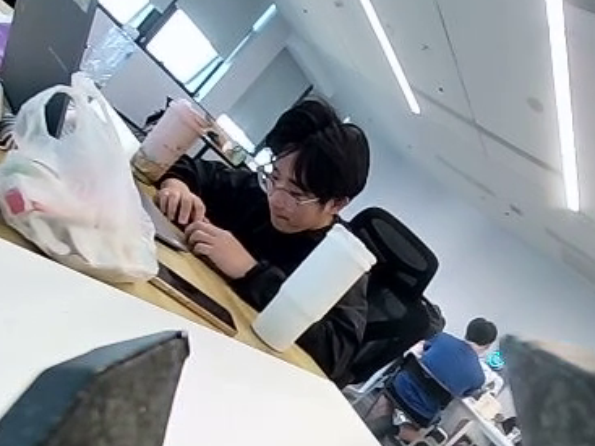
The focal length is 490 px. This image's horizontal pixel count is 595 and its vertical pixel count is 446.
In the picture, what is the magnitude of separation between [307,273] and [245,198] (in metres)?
0.401

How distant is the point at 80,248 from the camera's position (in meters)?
0.472

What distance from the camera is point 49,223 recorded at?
46.6 cm

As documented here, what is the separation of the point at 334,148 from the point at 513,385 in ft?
2.860

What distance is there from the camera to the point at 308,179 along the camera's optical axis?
3.072ft

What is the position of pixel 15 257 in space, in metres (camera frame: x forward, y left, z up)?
(0.378, 0.207, -0.027)

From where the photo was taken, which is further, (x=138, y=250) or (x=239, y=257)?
(x=239, y=257)

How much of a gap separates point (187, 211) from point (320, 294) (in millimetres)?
347

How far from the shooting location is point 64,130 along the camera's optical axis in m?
0.518

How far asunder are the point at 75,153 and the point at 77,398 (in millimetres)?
489

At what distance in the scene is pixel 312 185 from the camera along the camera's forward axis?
0.939m

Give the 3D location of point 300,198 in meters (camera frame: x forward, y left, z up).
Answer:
(0.957, -0.007, 0.044)

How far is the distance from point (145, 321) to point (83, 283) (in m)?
0.061

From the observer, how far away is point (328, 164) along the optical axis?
93.7 cm

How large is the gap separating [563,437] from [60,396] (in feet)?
0.230

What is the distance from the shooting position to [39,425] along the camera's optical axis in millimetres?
58

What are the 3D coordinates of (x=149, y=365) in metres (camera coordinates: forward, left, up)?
(0.080, 0.024, -0.024)

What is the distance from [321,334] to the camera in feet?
2.900

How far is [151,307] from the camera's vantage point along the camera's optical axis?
0.474m
